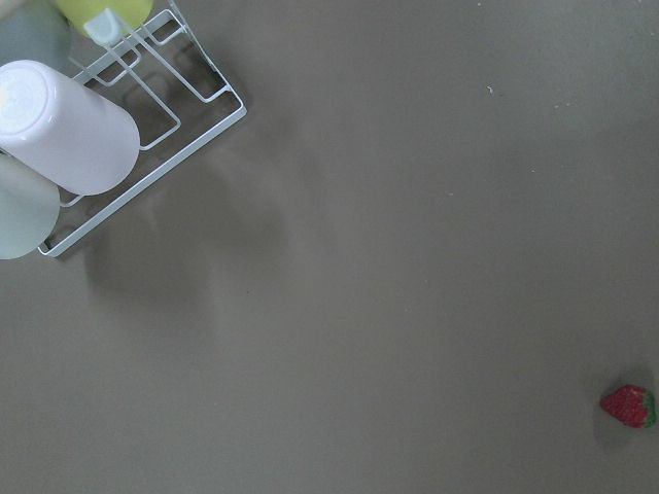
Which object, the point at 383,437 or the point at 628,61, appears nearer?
the point at 383,437

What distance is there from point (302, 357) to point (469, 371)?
0.456ft

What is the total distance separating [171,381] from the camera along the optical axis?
0.412m

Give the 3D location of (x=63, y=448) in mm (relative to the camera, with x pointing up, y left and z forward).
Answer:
(-171, 229, 410)

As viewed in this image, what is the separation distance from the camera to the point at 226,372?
1.345 feet

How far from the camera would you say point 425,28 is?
0.448 metres

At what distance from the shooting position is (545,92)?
0.430m

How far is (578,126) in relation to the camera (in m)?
0.422

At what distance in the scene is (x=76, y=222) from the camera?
0.440 metres

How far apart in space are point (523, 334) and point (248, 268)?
9.45 inches

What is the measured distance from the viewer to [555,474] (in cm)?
37.8

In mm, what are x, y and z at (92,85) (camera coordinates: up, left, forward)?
(158, 229, 460)

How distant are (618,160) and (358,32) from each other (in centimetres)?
26.0

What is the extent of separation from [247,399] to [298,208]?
171mm

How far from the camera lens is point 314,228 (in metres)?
0.425

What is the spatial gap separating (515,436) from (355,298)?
0.554 ft

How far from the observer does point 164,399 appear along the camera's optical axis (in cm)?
41.0

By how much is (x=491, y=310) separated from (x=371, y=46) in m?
0.264

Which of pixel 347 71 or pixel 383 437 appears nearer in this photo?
pixel 383 437

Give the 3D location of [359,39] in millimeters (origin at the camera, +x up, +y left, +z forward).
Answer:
(198, -28, 451)

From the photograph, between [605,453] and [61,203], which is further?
[61,203]
